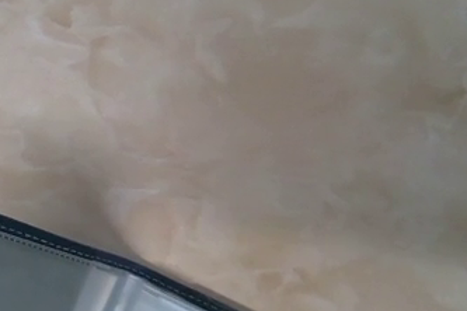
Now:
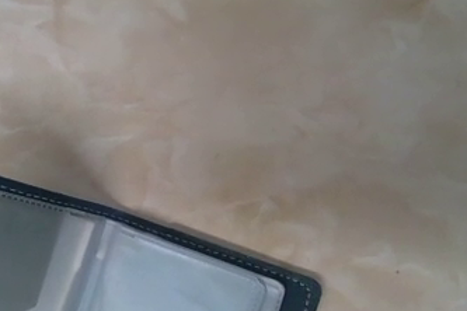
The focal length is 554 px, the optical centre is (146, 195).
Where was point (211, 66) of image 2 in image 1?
[246, 131]
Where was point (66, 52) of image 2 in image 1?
[99, 96]
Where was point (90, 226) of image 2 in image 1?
[113, 280]
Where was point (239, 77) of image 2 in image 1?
[273, 146]
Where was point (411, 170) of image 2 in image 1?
[433, 258]
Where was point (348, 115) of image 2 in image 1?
[377, 198]
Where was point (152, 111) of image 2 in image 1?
[182, 168]
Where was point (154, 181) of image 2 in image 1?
[179, 239]
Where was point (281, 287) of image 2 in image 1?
out of view
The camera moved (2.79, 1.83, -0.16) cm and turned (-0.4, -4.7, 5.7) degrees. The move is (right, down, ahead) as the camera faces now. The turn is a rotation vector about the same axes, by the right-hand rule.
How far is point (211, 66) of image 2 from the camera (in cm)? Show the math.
Same point in image 1: (246, 131)
Lens distortion: small
Without the rotation = (246, 131) rotated by (0.4, 4.7, -5.7) degrees = (287, 114)
Parallax in x = 287 - 211 = 76 px
Pixels from centre = 287 - 146 = 141 px
Depth = (focal length * move right - pixels from centre * move ahead) / parallax = (554 * 2.79 - 141 * (-0.16)) / 76 = (1545.66 - (-22.56)) / 76 = 1568.22 / 76 = 20.6 cm
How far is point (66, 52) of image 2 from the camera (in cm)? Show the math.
Same point in image 1: (99, 96)
Lens distortion: small
Without the rotation = (99, 96) rotated by (0.4, 4.7, -5.7) degrees = (135, 95)
Parallax in x = 135 - 66 = 69 px
Pixels from centre = 135 - 146 = -11 px
Depth = (focal length * move right - pixels from centre * move ahead) / parallax = (554 * 2.79 - (-11) * (-0.16)) / 69 = (1545.66 - 1.76) / 69 = 1543.9 / 69 = 22.4 cm
